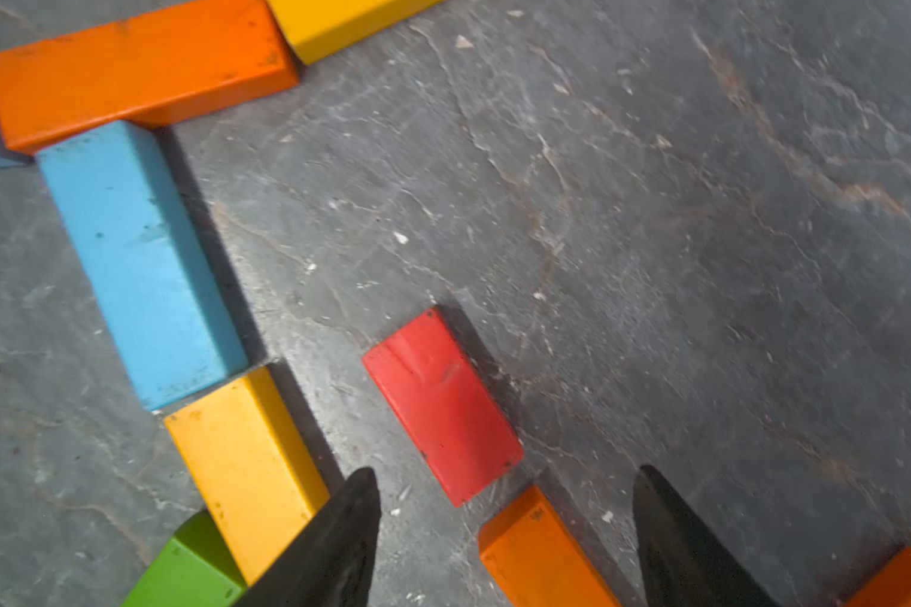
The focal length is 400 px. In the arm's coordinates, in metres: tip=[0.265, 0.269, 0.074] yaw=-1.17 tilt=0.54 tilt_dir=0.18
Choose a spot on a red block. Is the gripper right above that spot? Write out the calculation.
Red block: at (442, 404)
Where the gripper would land: (490, 432)
Error right in the image ≈ -0.017 m
Error up in the image ≈ 0.009 m
Image right, in the arm's axes = (cos(yaw), sin(yaw)) = (cos(-1.17), sin(-1.17)) = (0.390, -0.921)
Image up, in the arm's axes = (-sin(yaw), cos(yaw)) = (0.921, 0.390)
Move = error right · image right + error up · image up = -0.017 · (0.390, -0.921) + 0.009 · (0.921, 0.390) = (0.002, 0.019) m
New position = tip + move = (0.265, 0.269) + (0.002, 0.019) = (0.267, 0.288) m
Distance to move = √(0.002² + 0.019²) = 0.019 m
Lined up (within 0.02 m)? 0.019 < 0.02, so yes
